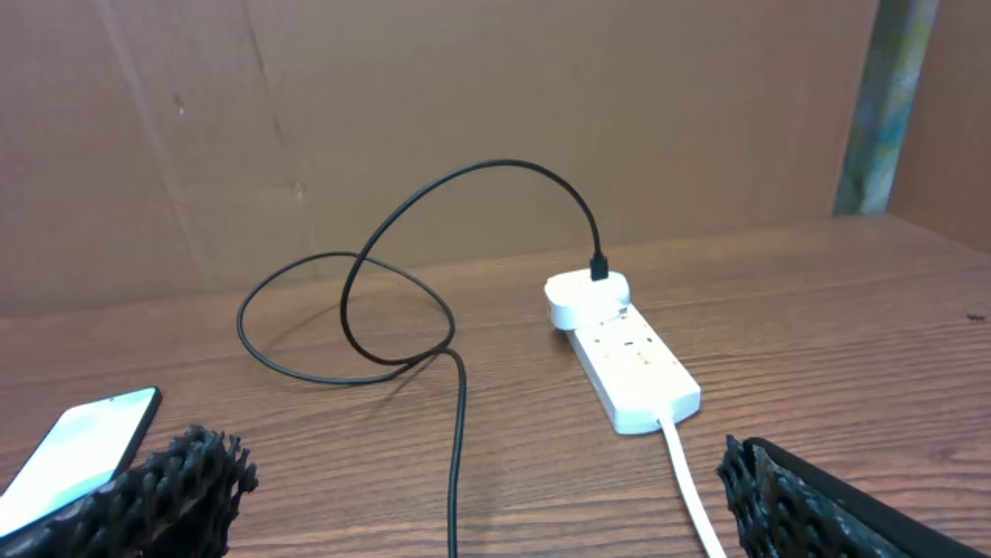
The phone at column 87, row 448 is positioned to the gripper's left.
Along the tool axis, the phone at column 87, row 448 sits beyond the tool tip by two hundred fourteen millimetres.
